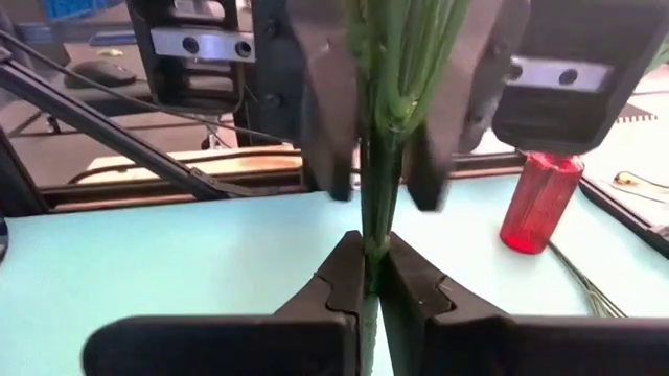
Report the depth value at the surface at (4, 324). (in centimetres) -> approx. 30.0 centimetres
Does the surface at (458, 275) or the surface at (442, 57) sit farther from the camera? -> the surface at (458, 275)
depth from camera for the surface at (451, 215)
(in centimetres) -> approx. 43.7 centimetres
The surface at (100, 162) closer than the surface at (272, 222)? (Y/N) -> N
Please report the distance between the lens and the surface at (285, 151). (in centimetres) -> approx. 54.9 centimetres
